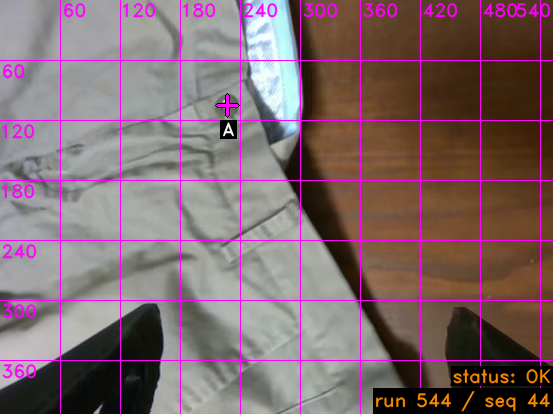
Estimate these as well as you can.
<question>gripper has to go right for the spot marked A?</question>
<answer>Nope</answer>
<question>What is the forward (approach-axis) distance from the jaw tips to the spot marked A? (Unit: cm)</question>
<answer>18.9 cm</answer>
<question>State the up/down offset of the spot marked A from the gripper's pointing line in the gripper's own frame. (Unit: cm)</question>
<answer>Up by 1.7 cm</answer>
